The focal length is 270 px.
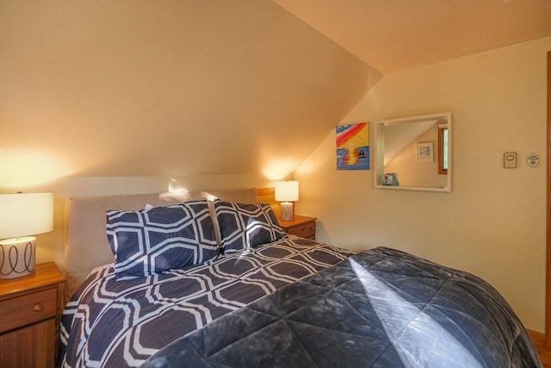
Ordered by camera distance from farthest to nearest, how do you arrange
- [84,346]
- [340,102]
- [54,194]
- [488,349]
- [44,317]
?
[340,102] > [54,194] > [44,317] > [84,346] > [488,349]

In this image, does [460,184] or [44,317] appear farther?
[460,184]

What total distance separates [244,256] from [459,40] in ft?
7.44

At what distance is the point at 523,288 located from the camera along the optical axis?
2.15m

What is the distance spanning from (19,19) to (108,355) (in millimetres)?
1403

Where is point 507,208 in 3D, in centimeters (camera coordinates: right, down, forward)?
(187, 20, 221)

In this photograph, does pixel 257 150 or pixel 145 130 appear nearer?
pixel 145 130

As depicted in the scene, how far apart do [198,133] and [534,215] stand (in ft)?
8.85

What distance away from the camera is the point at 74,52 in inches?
52.8

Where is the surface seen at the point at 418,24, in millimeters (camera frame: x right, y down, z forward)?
(959, -1066, 1832)

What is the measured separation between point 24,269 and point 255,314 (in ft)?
4.76

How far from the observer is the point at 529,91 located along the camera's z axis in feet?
6.83

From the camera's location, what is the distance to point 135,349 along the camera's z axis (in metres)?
0.95

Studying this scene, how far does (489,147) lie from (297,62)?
1.73m

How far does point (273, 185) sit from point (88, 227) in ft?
6.63

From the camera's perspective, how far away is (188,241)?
1.80 metres

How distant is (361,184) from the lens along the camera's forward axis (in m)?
3.03

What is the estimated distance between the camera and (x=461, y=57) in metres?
2.36

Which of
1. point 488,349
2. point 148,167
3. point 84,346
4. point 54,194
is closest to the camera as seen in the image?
point 488,349

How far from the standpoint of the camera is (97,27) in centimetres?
130

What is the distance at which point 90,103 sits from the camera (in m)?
1.60

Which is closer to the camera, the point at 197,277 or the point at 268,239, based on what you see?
the point at 197,277

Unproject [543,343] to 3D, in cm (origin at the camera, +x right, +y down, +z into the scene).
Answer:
(197, 117, 201)
